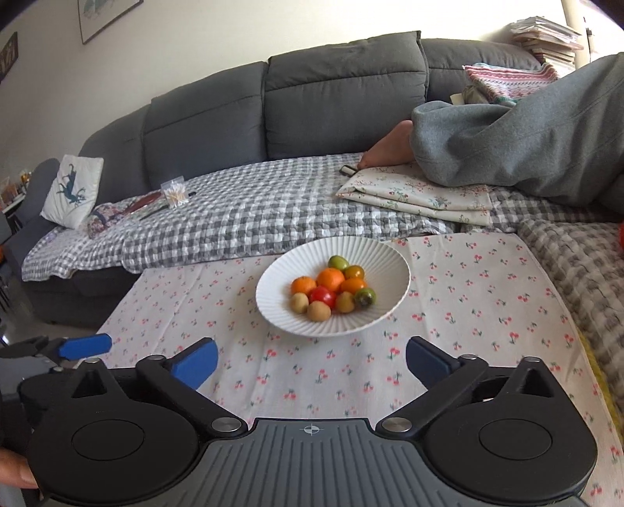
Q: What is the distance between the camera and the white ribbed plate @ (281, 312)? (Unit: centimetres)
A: Approx. 38.2 centimetres
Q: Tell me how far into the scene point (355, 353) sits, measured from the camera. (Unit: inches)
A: Approx. 13.2 inches
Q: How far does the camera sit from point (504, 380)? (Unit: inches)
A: Approx. 2.8 inches
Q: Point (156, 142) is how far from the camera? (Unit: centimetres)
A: Approx. 105.2 centimetres
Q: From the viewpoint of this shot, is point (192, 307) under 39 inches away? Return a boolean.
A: True
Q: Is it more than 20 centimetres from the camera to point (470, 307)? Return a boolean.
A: True
